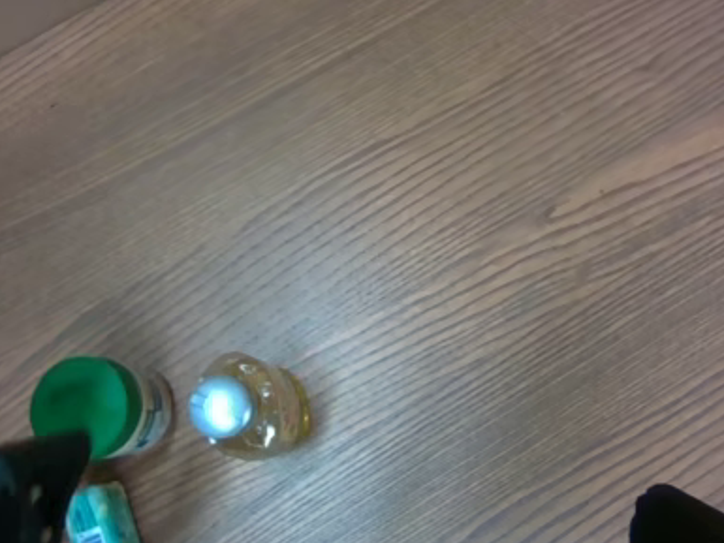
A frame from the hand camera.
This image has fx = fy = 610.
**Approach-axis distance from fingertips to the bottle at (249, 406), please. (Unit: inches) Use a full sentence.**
The along-axis distance from the fingertips to the bottle at (249, 406) works out to 9.3 in.

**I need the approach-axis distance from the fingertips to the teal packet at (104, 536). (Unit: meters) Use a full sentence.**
The along-axis distance from the fingertips to the teal packet at (104, 536) works out to 0.225 m.

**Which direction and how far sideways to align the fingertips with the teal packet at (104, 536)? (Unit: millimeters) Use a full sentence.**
The left-right offset of the teal packet at (104, 536) with respect to the end effector is 159 mm to the left.

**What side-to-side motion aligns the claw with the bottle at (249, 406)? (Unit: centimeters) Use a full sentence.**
To line the gripper up with the bottle at (249, 406), it needs to move 5.9 cm to the left.

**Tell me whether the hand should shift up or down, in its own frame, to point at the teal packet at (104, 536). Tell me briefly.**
It's down.

